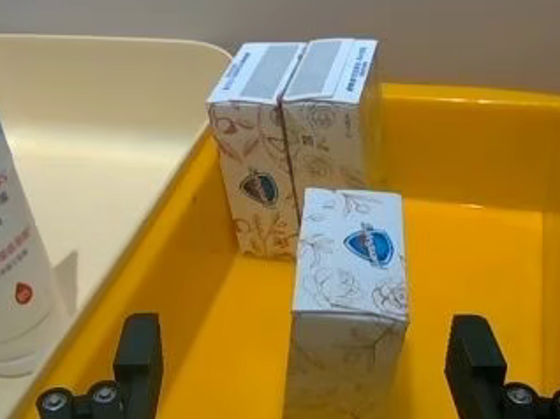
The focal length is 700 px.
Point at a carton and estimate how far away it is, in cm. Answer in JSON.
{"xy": [353, 289], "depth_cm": 21.2}
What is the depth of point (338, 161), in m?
0.32
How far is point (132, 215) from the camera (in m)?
0.43
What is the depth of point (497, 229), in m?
0.38
